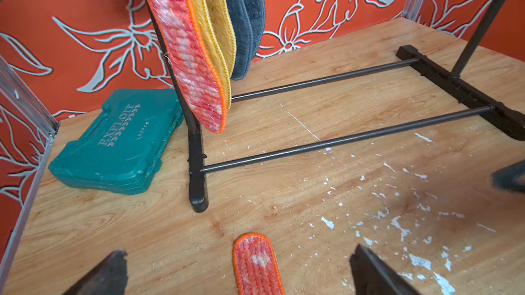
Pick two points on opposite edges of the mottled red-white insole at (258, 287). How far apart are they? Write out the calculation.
Real size ~ 5.4 cm
Edge pixels: (239, 291), (282, 284)
Apparent size = sqrt((282 - 239)**2 + (291 - 284)**2) = 44 px
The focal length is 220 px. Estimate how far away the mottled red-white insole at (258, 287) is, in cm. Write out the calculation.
Depth = focal length * real size / apparent size = 220 * 5.4 / 44 = 27.0 cm
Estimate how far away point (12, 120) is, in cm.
47.9
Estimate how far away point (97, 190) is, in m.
0.41
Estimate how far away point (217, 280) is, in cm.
28.9
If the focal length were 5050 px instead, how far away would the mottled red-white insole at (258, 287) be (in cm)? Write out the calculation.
Depth = focal length * real size / apparent size = 5050 * 5.4 / 44 = 619.8 cm
